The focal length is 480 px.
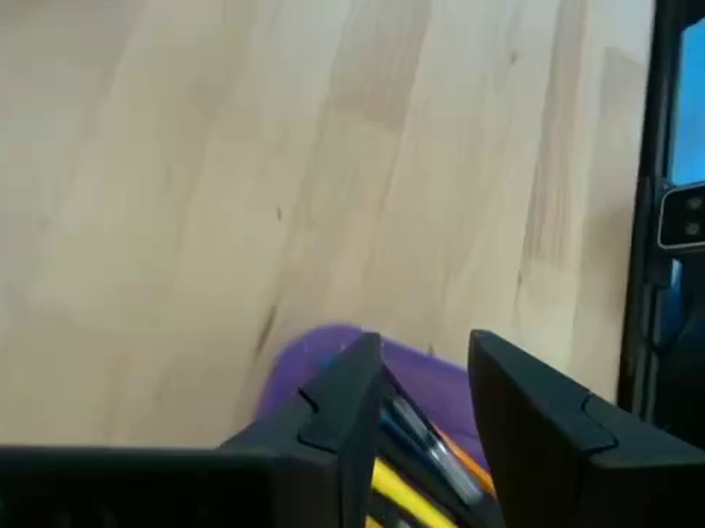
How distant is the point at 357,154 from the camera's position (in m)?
0.255

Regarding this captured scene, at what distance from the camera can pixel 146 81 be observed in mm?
220

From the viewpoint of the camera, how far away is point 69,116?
207 mm

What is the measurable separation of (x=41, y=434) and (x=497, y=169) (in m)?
0.265

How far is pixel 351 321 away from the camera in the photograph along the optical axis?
24.0 centimetres

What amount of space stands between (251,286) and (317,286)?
3.2 centimetres

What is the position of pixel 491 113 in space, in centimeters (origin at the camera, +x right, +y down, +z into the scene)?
(8.7, -9.4, 29.4)

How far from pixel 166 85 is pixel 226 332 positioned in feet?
0.387

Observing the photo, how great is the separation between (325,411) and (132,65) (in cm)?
21.2

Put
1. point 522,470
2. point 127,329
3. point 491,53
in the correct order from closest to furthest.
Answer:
point 522,470, point 127,329, point 491,53

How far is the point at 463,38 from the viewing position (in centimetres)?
29.5

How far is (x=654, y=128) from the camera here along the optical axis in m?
0.348

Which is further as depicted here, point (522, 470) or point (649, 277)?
point (649, 277)

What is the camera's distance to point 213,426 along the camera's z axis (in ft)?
0.686

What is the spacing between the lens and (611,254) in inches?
12.45

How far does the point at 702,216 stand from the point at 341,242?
23.5 cm

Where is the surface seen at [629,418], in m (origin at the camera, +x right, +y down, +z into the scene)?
(0.038, 0.021, 0.063)

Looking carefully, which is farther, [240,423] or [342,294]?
[342,294]

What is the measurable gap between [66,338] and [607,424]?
20.0 cm

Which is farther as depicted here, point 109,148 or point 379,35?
point 379,35

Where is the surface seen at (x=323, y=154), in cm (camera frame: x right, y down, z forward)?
(-1.5, -5.7, 24.8)

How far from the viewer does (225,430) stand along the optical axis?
21.1 cm

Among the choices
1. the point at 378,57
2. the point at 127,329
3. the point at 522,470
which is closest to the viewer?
the point at 522,470
